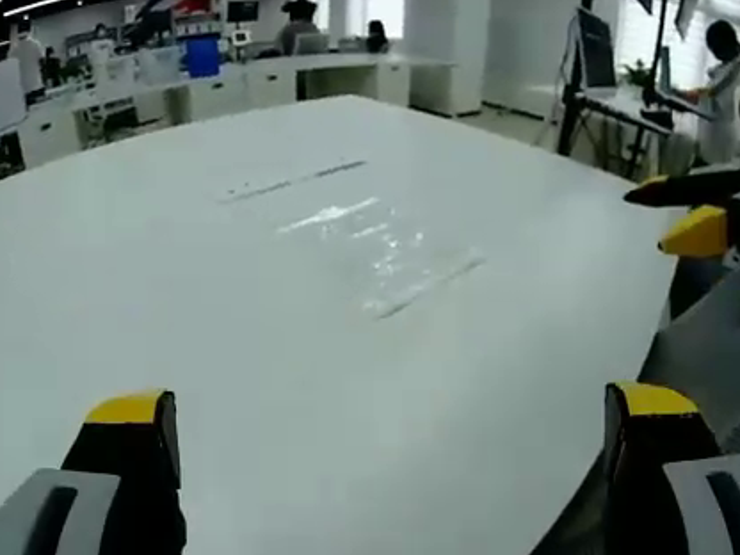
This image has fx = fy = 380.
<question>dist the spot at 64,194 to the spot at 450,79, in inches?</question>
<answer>around 175.9 inches</answer>
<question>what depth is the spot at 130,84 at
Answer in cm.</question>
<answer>around 175.0 centimeters</answer>
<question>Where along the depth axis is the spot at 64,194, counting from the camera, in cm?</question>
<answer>around 58.0 centimeters</answer>
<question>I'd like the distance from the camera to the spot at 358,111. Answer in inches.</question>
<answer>around 42.7 inches</answer>
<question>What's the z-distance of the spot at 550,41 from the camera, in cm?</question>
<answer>around 366.3 centimeters</answer>
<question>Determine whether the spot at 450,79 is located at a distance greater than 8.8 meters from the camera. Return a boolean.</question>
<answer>false</answer>
